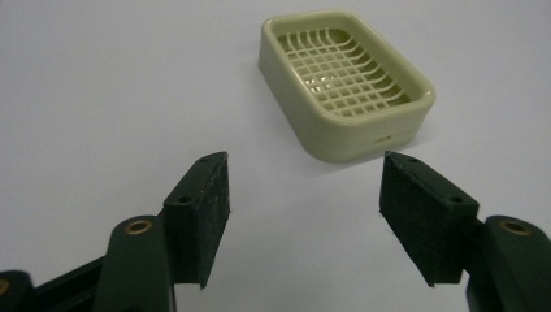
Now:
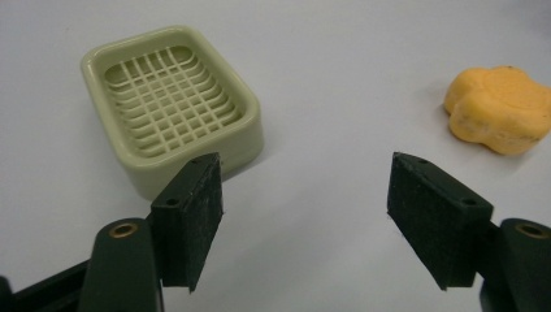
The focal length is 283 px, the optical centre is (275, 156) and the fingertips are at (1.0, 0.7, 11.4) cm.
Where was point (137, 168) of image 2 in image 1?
[336, 123]
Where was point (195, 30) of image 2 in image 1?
[358, 16]
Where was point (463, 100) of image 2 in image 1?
out of view
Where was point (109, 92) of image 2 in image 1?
[286, 57]
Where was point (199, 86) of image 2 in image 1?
[359, 67]
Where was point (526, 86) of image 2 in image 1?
out of view
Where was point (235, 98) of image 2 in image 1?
[402, 81]
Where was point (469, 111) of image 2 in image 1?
out of view
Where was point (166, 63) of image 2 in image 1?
[325, 42]
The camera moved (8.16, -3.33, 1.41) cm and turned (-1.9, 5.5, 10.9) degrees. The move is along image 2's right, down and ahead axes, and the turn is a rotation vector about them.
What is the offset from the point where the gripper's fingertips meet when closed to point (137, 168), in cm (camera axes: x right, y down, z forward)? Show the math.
Match in image 1: (336, 123)
Lens distortion: small
With the camera's turn undone = (336, 123) rotated by (1.9, -5.5, -10.9) degrees = (300, 106)
Disparity in x = 300 - 137 = 163 px
Pixels from centre = 300 - 275 = 25 px
Depth = (focal length * move right - pixels from centre * move ahead) / disparity = (283 * 8.16 - 25 * 1.41) / 163 = (2309.28 - 35.25) / 163 = 2274.03 / 163 = 14.0 cm
Right of the camera = (x - centre x) * depth / focal length = (137 - 275) * 14.0 / 283 = -6.8 cm
Down from the camera = (y - centre y) * depth / focal length = (168 - 156) * 14.0 / 283 = 0.6 cm
From the fingertips = (right, down, depth) - fingertips = (-6.8, 0.6, 14.0) - (1.0, 0.7, 11.4) = (-7.8, -0.1, 2.6) cm
Is that point where the fingertips would close? no
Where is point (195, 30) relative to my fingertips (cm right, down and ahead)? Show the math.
Match in image 1: (358, 16)
Lens distortion: small
With the camera's turn undone = (358, 16) rotated by (1.9, -5.5, -10.9) degrees = (302, -4)
Disparity in x = 302 - 195 = 107 px
Pixels from centre = 302 - 275 = 27 px
Depth = (focal length * move right - pixels from centre * move ahead) / disparity = (283 * 8.16 - 27 * 1.41) / 107 = (2309.28 - 38.07) / 107 = 2271.21 / 107 = 21.2 cm
Right of the camera = (x - centre x) * depth / focal length = (195 - 275) * 21.2 / 283 = -6.0 cm
Down from the camera = (y - centre y) * depth / focal length = (30 - 156) * 21.2 / 283 = -9.4 cm
From the fingertips = (right, down, depth) - fingertips = (-6.0, -9.4, 21.2) - (1.0, 0.7, 11.4) = (-7.0, -10.1, 9.8) cm
Is that point where the fingertips would close? no
